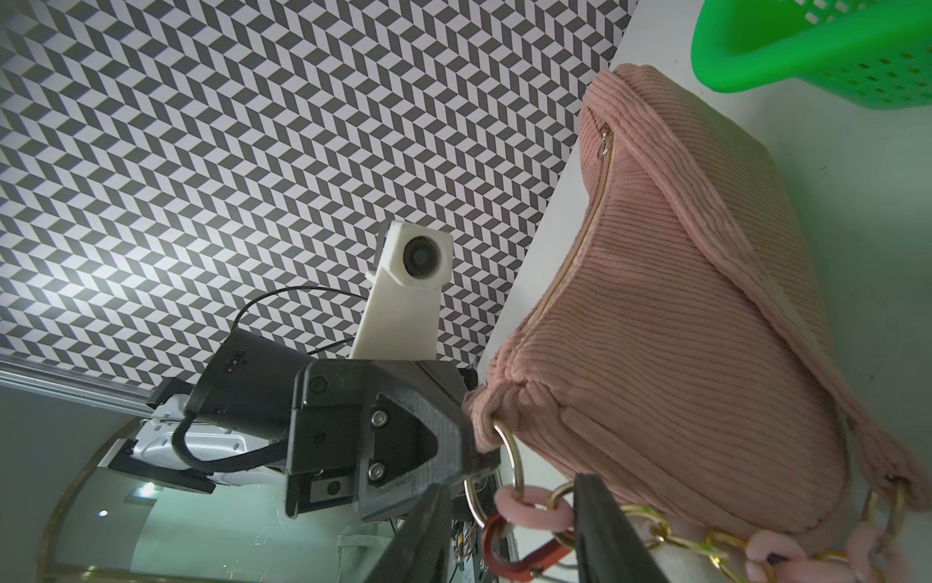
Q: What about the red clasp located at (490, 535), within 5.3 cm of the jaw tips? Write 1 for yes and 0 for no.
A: 1
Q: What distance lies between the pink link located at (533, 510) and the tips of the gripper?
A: 1.6 cm
